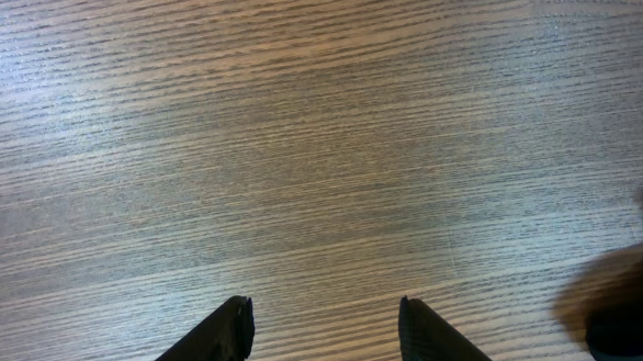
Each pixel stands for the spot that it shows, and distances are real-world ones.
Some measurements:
Please compute the straight-line distance between point (121, 336) and point (457, 252).
About 18.2 cm.

Camera-to-point (115, 241) range?
About 17.2 cm.

distance from point (224, 47) to point (402, 204)?
About 10.8 cm.

How long would a straight line from point (292, 345) to point (115, 241) be?
About 10.5 cm.

Work out how far point (224, 47) is from the camera's viewpoint.
About 15.1 cm.

Give me the range from the camera to point (121, 336).
About 18.6 cm.

Camera-to-point (402, 204) range?
About 17.5 cm.

How far away from the viewer does point (394, 206) sit?
About 17.5 cm.

